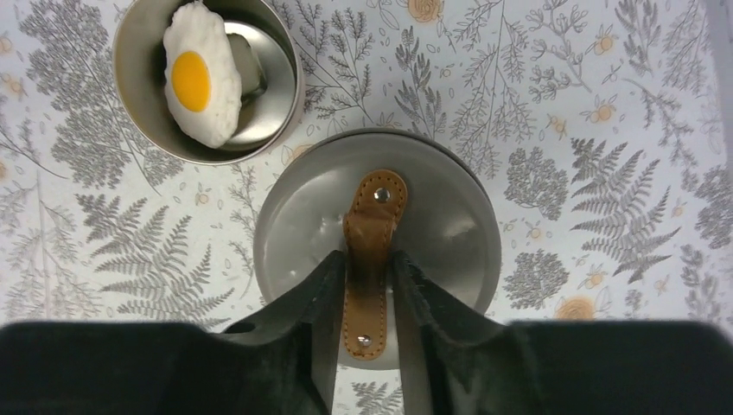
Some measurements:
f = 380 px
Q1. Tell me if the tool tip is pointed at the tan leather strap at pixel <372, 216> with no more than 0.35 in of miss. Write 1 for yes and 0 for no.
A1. 0

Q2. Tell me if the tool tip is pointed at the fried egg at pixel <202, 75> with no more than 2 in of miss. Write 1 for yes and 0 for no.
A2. 0

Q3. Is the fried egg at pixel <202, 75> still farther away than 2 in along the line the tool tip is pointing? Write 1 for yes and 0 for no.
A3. 1

